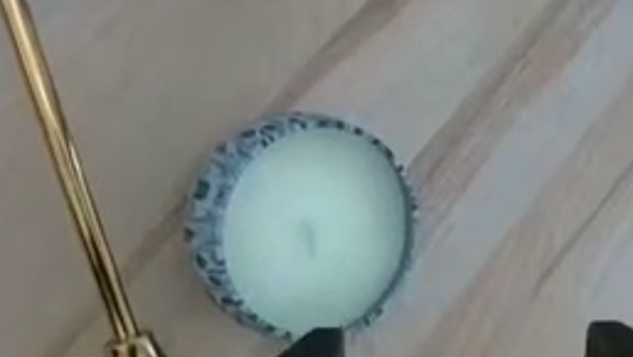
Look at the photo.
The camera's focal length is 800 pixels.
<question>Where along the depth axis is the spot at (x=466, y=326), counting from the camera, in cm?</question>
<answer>27.2</answer>
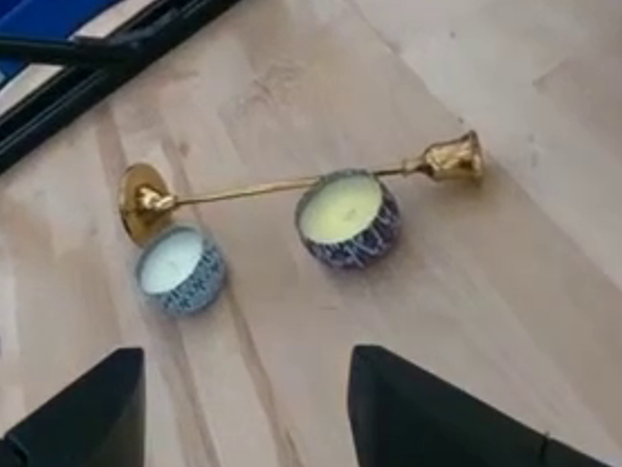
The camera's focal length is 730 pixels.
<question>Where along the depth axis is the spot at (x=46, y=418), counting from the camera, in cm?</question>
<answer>7.4</answer>
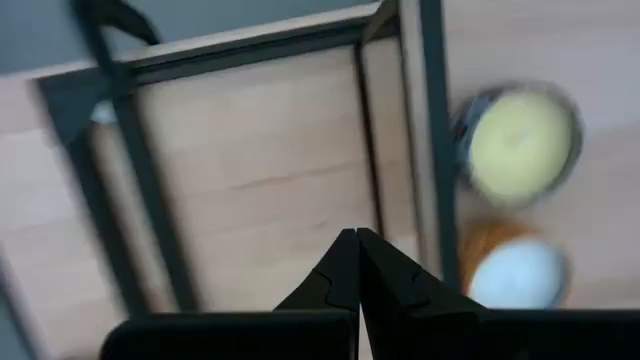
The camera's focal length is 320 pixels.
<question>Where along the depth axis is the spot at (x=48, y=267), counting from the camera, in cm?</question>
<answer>33.6</answer>
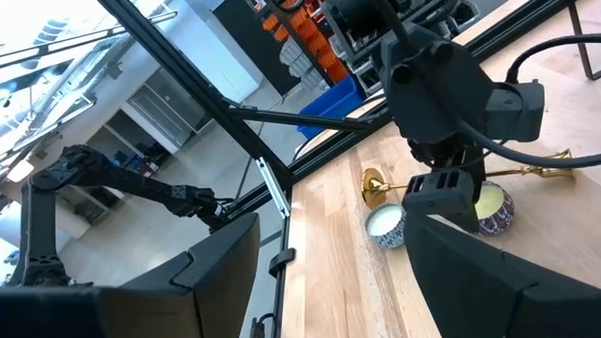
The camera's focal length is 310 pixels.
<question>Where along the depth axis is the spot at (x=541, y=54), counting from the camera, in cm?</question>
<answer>49.8</answer>
